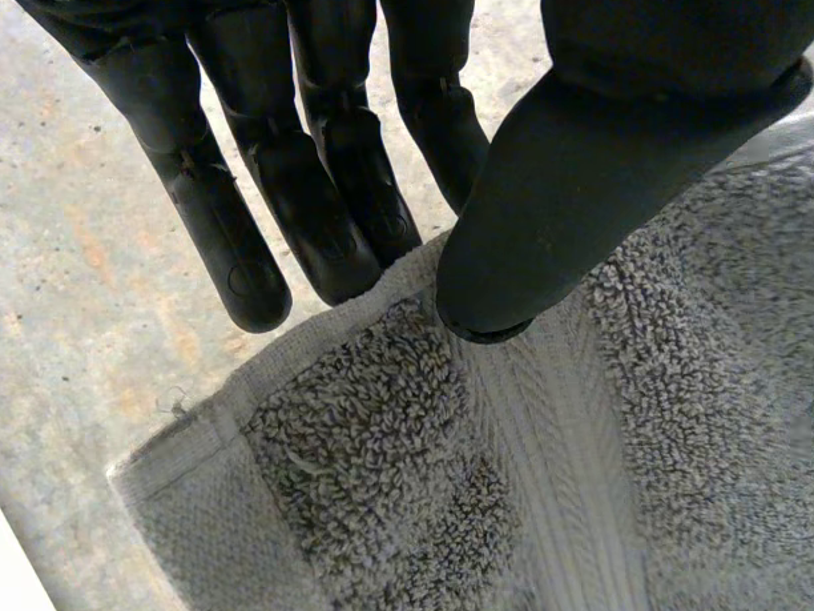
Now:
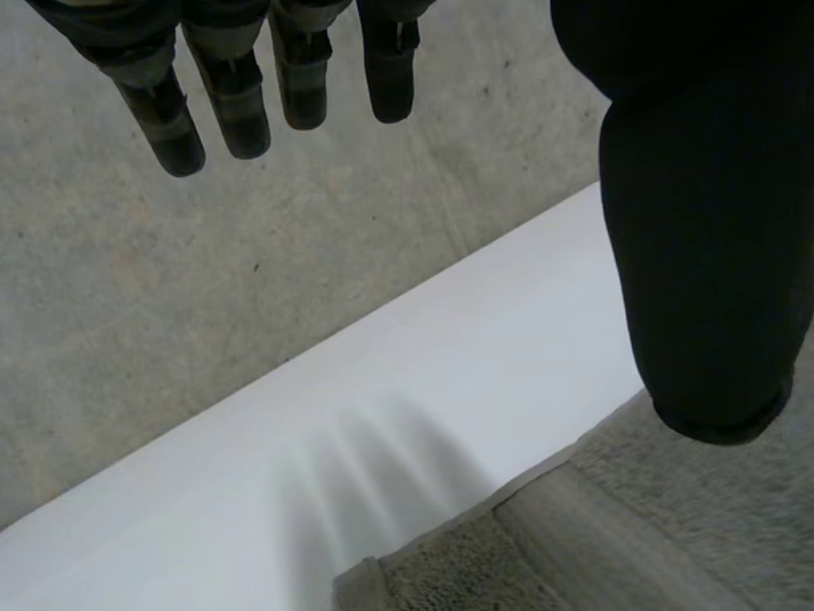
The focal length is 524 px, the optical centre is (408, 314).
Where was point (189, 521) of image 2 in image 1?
out of view
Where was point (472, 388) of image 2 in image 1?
out of view
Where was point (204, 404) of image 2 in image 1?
out of view
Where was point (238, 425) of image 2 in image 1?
out of view
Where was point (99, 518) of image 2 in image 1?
out of view
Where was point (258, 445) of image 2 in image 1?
out of view
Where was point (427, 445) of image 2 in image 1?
out of view
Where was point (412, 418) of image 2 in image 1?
out of view
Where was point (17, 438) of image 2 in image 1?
out of view
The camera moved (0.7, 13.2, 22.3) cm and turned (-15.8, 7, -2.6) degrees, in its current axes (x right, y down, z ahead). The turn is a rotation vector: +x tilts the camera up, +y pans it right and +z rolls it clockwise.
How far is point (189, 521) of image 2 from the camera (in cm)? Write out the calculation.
Same point in image 1: out of view, so can't triangulate
Depth by eye ≈ 35.9 cm
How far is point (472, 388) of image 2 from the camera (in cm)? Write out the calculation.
Same point in image 1: out of view, so can't triangulate
Depth by eye ≈ 36.0 cm
